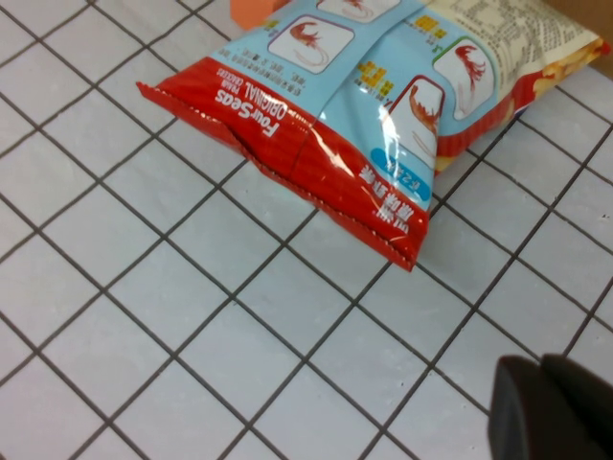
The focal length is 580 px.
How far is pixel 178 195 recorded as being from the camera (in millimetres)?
314

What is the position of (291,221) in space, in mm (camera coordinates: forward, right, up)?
(315, -7, 11)

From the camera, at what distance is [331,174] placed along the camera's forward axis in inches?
10.65

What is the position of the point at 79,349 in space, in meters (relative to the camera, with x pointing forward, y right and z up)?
(0.277, -0.107, -0.050)

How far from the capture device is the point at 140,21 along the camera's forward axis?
358mm

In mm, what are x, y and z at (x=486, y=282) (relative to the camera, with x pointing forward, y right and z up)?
(313, 97, -21)

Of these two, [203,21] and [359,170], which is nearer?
[359,170]

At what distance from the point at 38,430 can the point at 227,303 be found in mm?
101

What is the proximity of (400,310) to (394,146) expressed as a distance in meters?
0.09

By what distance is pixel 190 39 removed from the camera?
1.171 ft

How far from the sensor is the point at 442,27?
28.8 centimetres

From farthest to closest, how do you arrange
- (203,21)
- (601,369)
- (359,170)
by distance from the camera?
(203,21)
(601,369)
(359,170)

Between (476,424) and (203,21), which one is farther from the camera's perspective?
(203,21)

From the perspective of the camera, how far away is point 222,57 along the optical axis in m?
0.29

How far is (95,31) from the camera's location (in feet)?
1.15

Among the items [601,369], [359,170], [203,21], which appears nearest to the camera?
[359,170]

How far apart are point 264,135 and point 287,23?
0.202ft

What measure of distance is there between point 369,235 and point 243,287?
7.3 cm

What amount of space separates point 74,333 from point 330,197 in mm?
138

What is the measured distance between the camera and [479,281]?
313mm

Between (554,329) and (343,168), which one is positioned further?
(554,329)

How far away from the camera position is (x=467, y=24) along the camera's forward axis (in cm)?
29.2

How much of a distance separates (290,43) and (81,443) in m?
0.21
